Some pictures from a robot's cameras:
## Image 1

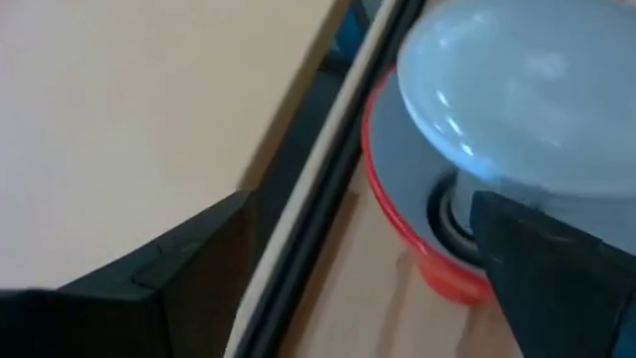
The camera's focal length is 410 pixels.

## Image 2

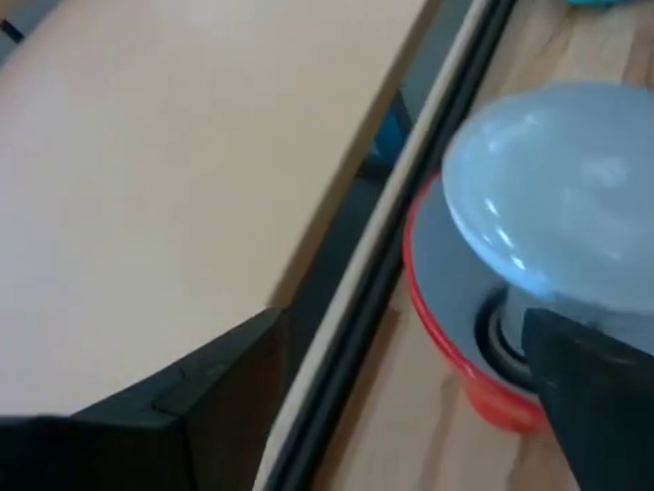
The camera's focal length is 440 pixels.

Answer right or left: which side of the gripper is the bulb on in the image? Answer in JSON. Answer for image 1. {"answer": "right"}
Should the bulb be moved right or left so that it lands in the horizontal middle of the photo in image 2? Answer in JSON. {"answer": "left"}
